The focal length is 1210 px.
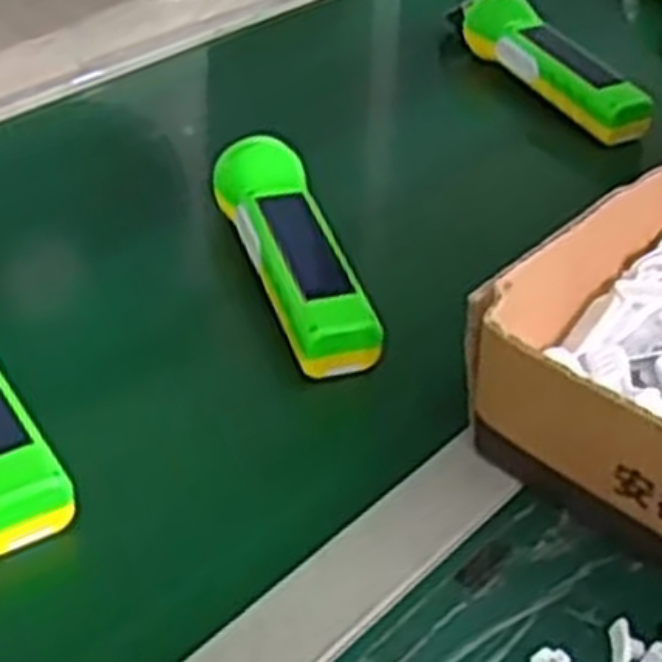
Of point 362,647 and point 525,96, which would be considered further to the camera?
point 525,96

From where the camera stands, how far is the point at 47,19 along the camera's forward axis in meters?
0.909

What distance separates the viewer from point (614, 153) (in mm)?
844

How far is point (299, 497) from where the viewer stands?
3.650 ft

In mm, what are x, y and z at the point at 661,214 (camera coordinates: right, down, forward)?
(174, -61, 631)

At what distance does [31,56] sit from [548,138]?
377 millimetres

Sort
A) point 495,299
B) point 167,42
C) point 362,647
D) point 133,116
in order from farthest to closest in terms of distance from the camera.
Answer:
point 133,116 → point 167,42 → point 495,299 → point 362,647

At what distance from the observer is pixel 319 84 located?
105.3 cm

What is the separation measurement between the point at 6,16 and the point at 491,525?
1.947ft

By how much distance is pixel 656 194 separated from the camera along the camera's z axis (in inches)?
24.15

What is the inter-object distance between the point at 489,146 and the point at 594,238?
36.8 centimetres

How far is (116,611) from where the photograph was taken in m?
1.046

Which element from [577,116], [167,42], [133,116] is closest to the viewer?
[577,116]

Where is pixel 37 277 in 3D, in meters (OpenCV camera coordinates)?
(-0.251, -0.046, 1.043)

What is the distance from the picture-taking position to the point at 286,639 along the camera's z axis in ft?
1.544

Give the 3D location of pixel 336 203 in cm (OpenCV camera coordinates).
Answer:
(0.5, -11.7, 110.2)

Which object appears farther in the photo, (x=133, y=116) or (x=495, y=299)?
(x=133, y=116)

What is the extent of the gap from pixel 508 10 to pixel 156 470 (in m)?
0.509

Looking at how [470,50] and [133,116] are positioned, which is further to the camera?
[133,116]

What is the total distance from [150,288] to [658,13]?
50.2cm

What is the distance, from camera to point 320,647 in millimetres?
470

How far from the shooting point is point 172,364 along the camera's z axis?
1.107 metres

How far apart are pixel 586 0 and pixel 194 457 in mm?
740
